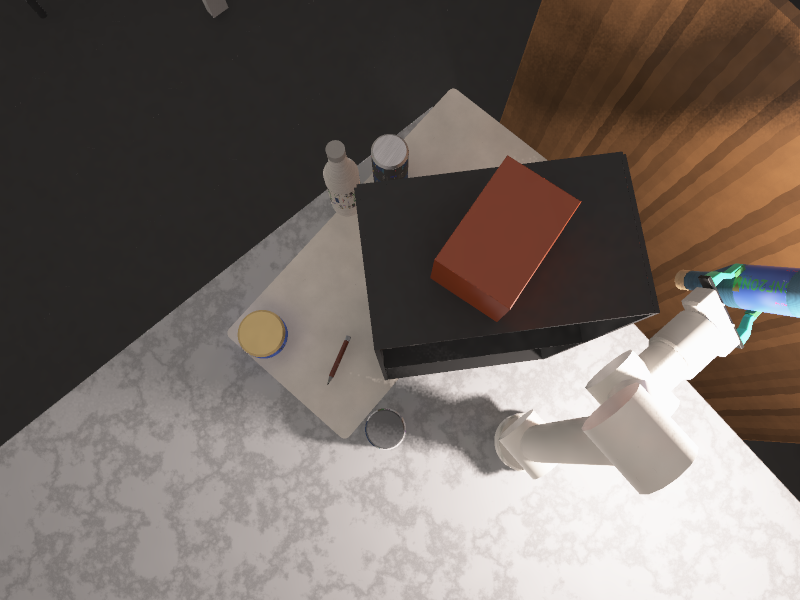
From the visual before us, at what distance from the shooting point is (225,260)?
6.548 feet

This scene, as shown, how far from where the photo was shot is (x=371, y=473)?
107.4cm

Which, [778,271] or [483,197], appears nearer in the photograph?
[483,197]

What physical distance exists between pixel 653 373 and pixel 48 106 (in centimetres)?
216.7

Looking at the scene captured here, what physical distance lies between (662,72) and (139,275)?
1629 mm

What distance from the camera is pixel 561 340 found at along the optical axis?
86.4 cm

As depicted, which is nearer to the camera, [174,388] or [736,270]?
[736,270]

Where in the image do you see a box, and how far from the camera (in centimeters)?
[503, 238], 55.7 centimeters

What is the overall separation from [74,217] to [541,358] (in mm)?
1662

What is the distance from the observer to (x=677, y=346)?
0.752 metres

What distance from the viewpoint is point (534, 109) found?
1.485 m

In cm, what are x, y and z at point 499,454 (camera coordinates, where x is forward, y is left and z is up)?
(105.1, -17.1, -26.6)

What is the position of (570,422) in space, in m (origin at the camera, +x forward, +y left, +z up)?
(0.773, -0.216, -0.155)

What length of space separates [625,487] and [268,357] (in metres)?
0.671

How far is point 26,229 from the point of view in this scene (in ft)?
6.607

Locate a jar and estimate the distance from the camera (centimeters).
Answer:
(385,429), 98.4 centimeters

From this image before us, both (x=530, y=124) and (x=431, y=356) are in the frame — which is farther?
(x=530, y=124)

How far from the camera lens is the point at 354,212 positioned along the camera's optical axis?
3.774ft

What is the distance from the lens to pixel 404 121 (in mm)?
2091
